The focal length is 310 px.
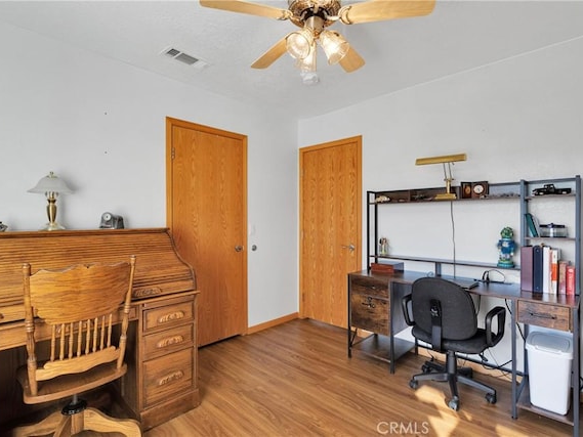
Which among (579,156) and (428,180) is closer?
(579,156)

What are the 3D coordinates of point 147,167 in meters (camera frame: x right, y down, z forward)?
(-1.29, -0.46, 2.73)

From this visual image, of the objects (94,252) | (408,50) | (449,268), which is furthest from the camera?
(449,268)

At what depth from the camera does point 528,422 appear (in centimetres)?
207

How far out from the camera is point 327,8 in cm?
160

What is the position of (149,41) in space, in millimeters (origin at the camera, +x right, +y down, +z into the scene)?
(-1048, -1301, 2253)

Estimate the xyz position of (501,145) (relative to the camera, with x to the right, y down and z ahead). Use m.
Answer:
(1.75, -0.61, 2.64)

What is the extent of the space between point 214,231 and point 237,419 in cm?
173

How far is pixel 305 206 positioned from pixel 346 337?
167cm

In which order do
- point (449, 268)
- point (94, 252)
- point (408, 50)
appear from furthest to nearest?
point (449, 268) → point (408, 50) → point (94, 252)

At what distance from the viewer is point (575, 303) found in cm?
196

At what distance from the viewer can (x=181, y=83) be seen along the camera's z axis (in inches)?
116

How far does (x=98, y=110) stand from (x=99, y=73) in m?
0.30

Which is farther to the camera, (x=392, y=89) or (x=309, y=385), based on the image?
(x=392, y=89)

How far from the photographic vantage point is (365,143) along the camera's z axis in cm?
352

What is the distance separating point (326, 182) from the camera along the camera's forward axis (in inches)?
153

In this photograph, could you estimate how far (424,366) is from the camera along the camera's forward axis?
8.86 ft

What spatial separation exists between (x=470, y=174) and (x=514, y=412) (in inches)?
71.8

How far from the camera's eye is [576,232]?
7.33 ft

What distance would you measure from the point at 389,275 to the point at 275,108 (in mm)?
2321

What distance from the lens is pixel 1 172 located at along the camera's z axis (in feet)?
6.54

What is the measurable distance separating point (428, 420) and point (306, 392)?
85 cm
